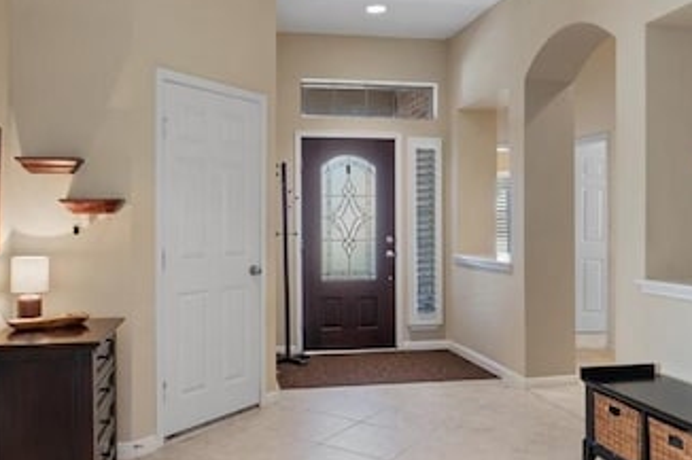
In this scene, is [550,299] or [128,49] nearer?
[128,49]

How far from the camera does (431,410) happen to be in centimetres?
438

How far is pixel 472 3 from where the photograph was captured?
540 centimetres

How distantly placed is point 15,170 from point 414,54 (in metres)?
4.25

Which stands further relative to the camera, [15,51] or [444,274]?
[444,274]

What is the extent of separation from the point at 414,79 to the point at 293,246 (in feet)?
6.70

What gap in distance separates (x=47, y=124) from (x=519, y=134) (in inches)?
131

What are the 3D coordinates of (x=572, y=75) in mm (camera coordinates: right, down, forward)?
(1676, -1161, 4908)

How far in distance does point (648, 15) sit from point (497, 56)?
1926mm

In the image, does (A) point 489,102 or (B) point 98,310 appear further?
(A) point 489,102

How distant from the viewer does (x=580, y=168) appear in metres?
6.78

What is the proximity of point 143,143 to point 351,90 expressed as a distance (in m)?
3.31

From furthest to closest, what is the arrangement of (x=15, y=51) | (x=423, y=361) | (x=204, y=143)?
(x=423, y=361)
(x=204, y=143)
(x=15, y=51)

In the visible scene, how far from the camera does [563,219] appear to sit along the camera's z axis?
16.4 feet

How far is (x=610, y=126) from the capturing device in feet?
21.0

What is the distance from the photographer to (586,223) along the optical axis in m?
6.79

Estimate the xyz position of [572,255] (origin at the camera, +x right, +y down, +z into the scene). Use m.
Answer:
(1.72, 0.19, 5.06)

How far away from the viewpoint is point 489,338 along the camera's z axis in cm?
558

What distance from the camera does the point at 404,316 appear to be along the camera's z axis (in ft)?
21.2

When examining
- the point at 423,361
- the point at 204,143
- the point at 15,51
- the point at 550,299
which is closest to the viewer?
the point at 15,51

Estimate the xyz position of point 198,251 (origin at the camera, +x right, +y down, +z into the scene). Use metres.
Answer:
(-0.91, 0.13, 3.91)

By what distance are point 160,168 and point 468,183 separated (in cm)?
349

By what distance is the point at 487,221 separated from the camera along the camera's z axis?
6.36 m
